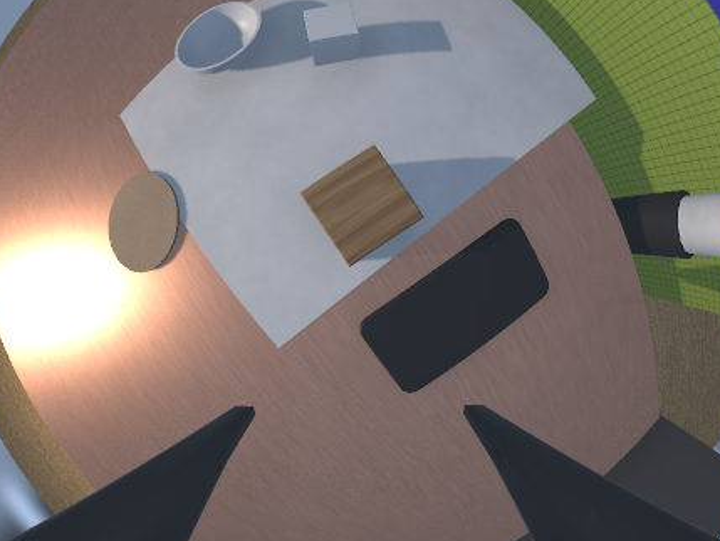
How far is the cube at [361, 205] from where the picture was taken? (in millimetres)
About 170 mm.
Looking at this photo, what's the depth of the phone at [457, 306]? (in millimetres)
I'd say 223 mm.
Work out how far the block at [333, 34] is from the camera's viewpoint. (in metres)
The depth is 0.174 m.
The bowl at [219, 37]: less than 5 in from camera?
no
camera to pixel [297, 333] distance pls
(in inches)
It's 9.1 in away.
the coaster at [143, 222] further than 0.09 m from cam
yes
